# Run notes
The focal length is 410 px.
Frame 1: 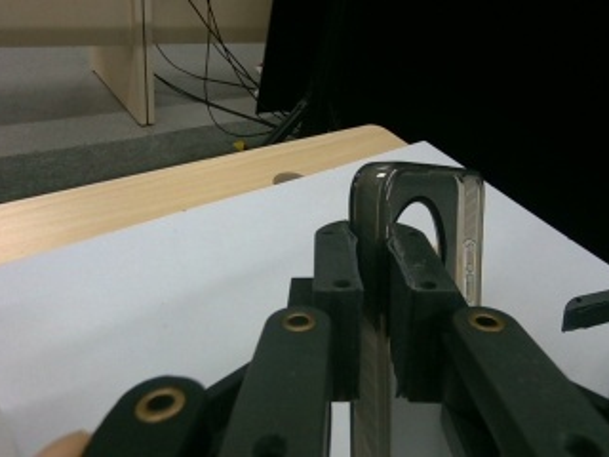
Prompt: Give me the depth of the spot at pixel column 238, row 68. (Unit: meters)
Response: 2.059m

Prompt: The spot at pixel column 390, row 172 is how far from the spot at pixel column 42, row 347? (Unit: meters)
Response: 0.279m

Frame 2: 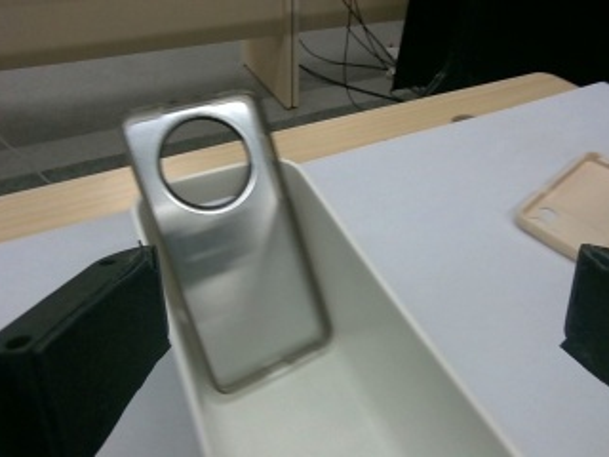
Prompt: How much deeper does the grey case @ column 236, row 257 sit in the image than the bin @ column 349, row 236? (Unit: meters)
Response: 0.040m

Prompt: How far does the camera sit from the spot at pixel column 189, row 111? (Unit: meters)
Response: 0.233m

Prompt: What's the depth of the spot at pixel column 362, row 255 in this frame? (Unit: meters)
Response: 0.198m

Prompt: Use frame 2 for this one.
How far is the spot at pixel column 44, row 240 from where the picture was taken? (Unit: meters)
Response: 0.341m

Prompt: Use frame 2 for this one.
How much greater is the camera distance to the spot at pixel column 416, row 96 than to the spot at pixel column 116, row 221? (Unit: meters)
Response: 1.459m

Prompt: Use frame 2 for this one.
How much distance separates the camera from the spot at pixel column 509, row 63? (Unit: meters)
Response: 1.292m

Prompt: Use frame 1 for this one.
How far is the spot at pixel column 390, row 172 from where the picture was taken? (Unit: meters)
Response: 0.108m

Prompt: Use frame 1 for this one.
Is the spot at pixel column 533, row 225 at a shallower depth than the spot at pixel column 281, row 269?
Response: no

